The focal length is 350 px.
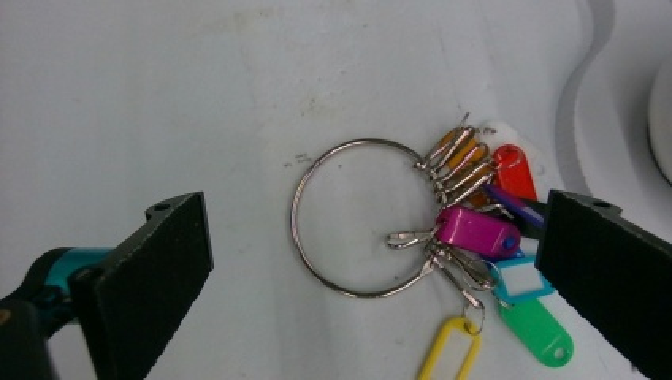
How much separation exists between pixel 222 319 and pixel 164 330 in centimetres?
11.2

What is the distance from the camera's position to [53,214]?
178 millimetres

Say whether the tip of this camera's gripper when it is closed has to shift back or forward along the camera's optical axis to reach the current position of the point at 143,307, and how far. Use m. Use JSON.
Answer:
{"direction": "back", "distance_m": 0.046}

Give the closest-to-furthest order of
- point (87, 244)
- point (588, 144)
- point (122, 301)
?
point (122, 301) < point (87, 244) < point (588, 144)

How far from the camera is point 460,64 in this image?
21.6cm

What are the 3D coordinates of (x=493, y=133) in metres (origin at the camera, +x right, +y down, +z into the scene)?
(0.096, -0.035, 0.207)

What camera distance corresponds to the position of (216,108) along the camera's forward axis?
0.197 meters

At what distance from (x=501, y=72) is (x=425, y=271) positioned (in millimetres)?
136

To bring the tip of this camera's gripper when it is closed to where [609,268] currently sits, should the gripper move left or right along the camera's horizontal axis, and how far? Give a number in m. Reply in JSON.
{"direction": "right", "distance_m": 0.046}

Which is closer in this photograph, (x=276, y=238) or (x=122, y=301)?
(x=122, y=301)

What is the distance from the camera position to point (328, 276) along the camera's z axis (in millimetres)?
183

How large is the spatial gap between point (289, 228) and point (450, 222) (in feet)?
0.281

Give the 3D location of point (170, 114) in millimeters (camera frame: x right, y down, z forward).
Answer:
(-93, -43, 194)

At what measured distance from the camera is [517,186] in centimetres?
19.3

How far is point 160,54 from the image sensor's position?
201 mm

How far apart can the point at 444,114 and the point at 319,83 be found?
3.07 inches

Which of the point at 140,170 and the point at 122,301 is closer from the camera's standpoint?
the point at 122,301

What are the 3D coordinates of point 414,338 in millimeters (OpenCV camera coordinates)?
(42, 77, 180)

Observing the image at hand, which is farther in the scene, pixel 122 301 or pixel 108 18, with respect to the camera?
pixel 108 18

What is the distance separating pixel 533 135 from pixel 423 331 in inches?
5.31

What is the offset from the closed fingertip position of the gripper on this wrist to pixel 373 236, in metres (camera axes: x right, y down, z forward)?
(0.012, 0.017, 0.077)

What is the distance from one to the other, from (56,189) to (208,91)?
95mm

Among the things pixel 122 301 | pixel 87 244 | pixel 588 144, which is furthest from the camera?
pixel 588 144

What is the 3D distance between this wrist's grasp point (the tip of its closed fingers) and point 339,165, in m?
0.087

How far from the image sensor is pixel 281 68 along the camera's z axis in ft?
0.675

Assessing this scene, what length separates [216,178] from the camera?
18.9 cm

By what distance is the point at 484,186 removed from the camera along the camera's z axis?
7.33 inches
